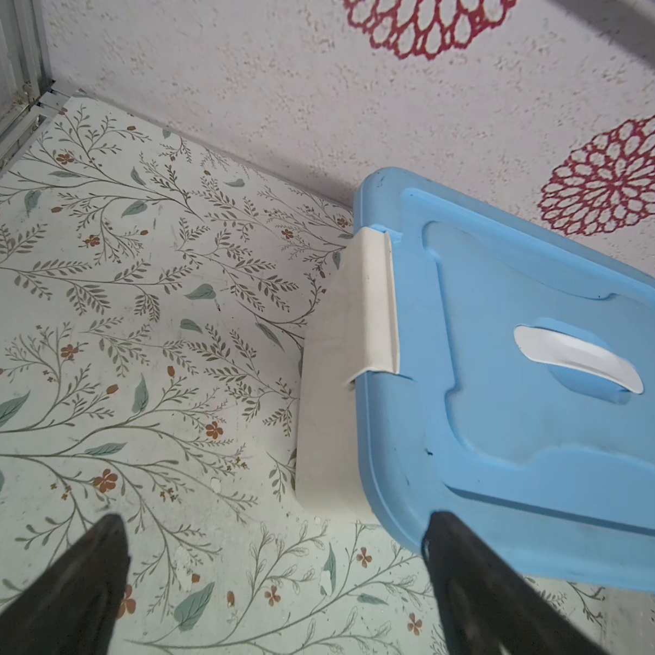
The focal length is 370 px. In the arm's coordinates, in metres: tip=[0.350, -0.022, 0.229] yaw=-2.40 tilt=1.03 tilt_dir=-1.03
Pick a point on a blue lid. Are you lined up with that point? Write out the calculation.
Blue lid: pixel (609, 485)
Spot straight below the gripper: (184, 551)
Offset right in the image ≈ 0.216 m
Offset up in the image ≈ 0.027 m
Image right, in the arm's axes = (cos(yaw), sin(yaw)) = (cos(-2.40), sin(-2.40)) = (-0.737, -0.675)
Image up, in the arm's axes = (-sin(yaw), cos(yaw)) = (0.675, -0.737)
Move = offset right * image right + offset up * image up = 0.216 * (-0.737, -0.675) + 0.027 * (0.675, -0.737) = (-0.141, -0.166) m
New position = tip + move = (0.350, -0.022) + (-0.141, -0.166) = (0.209, -0.188) m
Distance to move = sqrt((-0.141)^2 + (-0.166)^2) = 0.218 m
Lined up (within 0.02 m)? 0.218 >= 0.02, so no
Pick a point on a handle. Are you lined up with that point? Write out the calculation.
Handle: pixel (548, 346)
Spot straight below the gripper: (184, 551)
Offset right in the image ≈ 0.203 m
Offset up in the image ≈ 0.106 m
Image right, in the arm's axes = (cos(yaw), sin(yaw)) = (cos(-2.40), sin(-2.40)) = (-0.737, -0.675)
Image up, in the arm's axes = (-sin(yaw), cos(yaw)) = (0.675, -0.737)
Move = offset right * image right + offset up * image up = 0.203 * (-0.737, -0.675) + 0.106 * (0.675, -0.737) = (-0.078, -0.215) m
New position = tip + move = (0.350, -0.022) + (-0.078, -0.215) = (0.272, -0.237) m
Distance to move = sqrt((-0.078)^2 + (-0.215)^2) = 0.229 m
Lined up (within 0.02 m)? 0.229 >= 0.02, so no
